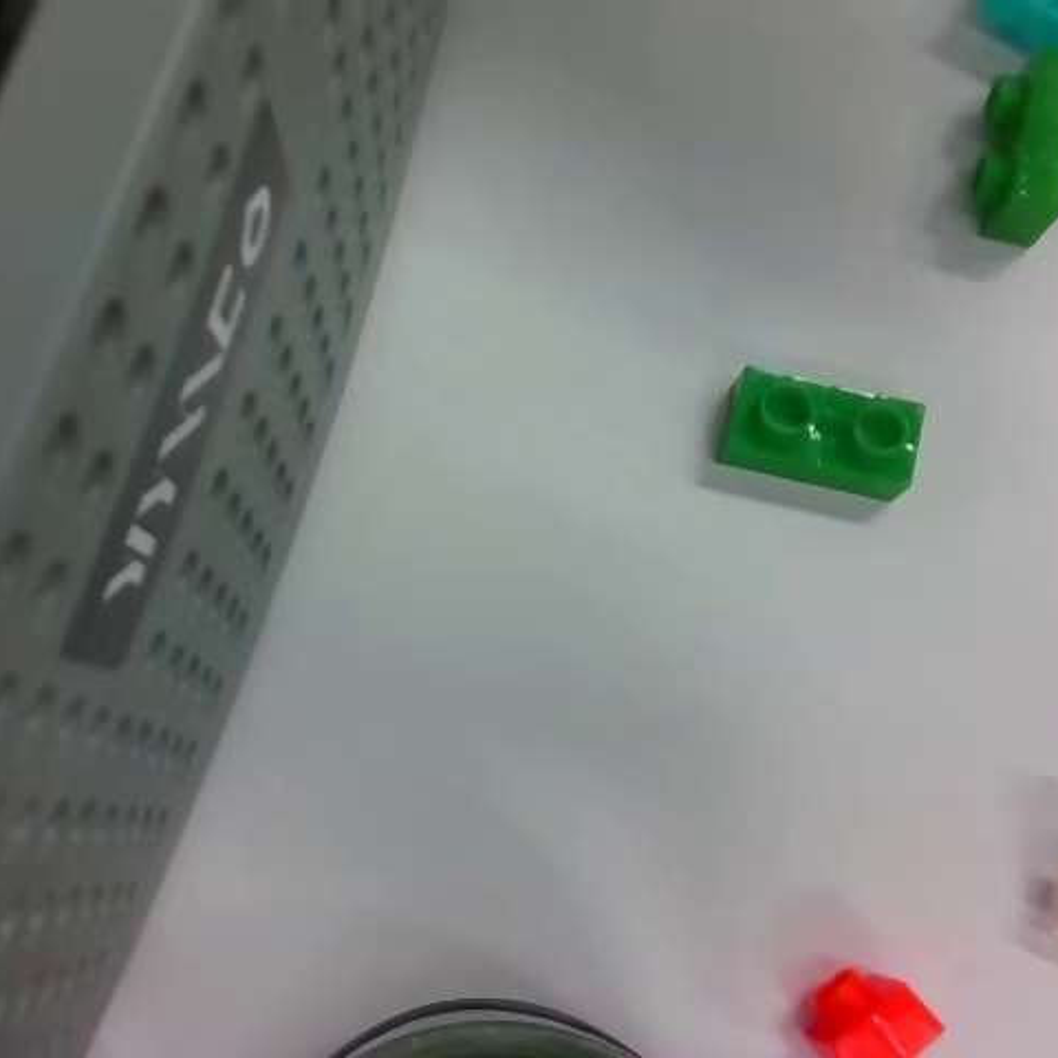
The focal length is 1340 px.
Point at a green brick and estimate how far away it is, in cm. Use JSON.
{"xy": [792, 428], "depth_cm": 22.9}
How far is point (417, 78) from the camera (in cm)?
22.2
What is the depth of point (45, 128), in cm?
9.2
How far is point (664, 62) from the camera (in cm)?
25.6
